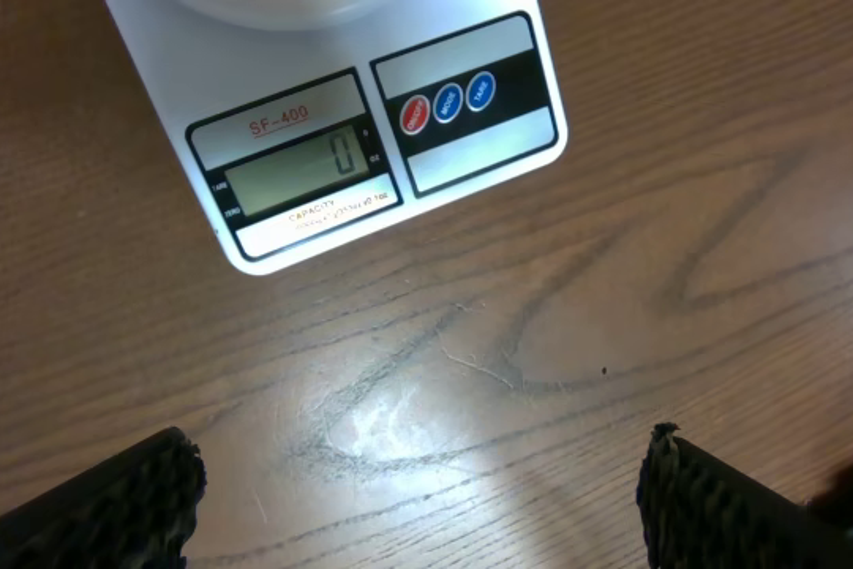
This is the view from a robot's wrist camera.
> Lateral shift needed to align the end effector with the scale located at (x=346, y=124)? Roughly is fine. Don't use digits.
left by three centimetres
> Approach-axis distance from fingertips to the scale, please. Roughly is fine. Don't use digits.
thirteen centimetres
